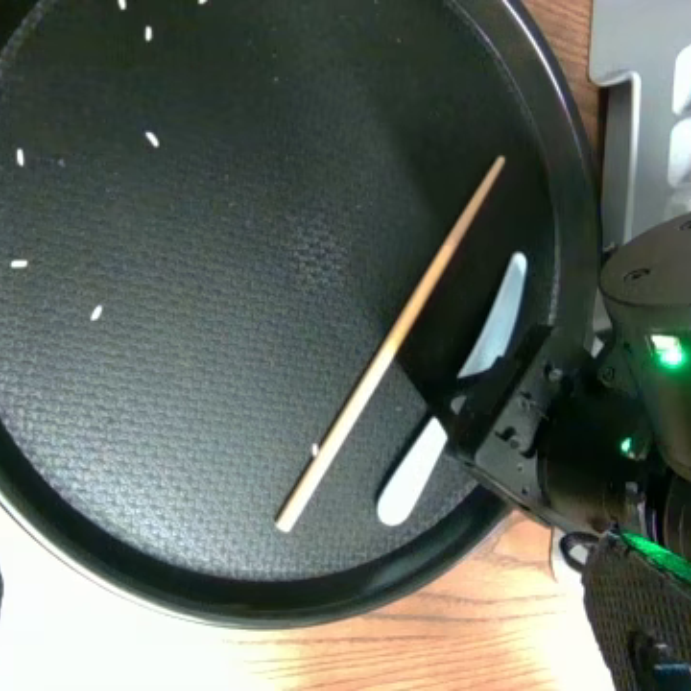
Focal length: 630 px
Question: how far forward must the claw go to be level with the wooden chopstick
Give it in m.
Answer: ~0.184 m

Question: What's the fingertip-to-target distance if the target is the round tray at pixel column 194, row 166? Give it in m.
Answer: ~0.229 m

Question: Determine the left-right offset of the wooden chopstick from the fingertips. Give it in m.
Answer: Right 0.008 m

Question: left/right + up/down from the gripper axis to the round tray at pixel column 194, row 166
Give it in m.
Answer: Left 0.046 m, up 0.021 m

